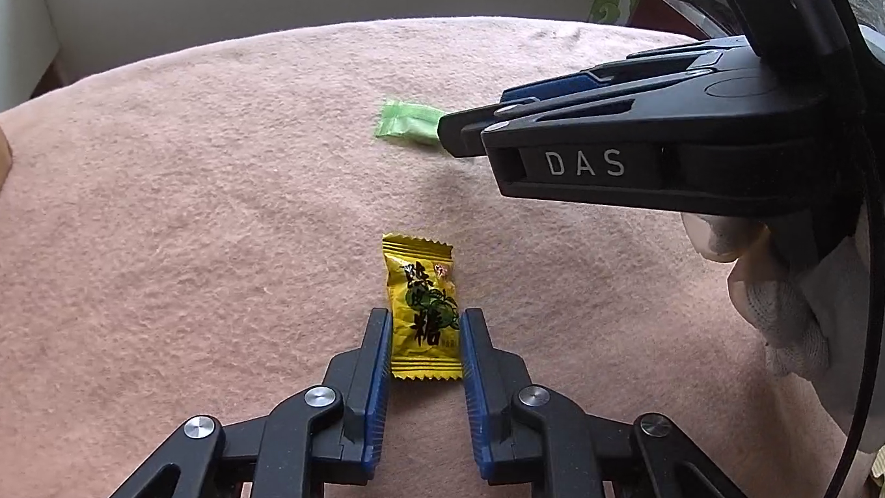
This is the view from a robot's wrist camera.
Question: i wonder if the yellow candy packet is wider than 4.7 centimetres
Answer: no

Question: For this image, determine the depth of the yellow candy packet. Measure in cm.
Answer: 12.4

